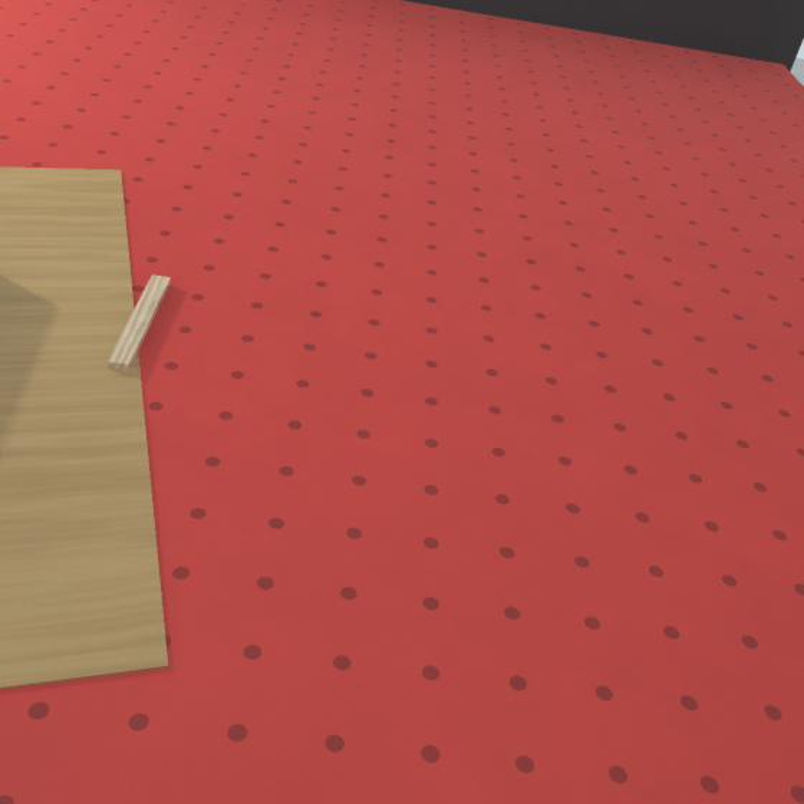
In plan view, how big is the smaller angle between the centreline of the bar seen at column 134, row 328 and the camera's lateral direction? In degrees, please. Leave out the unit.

87

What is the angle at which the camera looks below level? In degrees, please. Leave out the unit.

37

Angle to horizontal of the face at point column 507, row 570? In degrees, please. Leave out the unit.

0

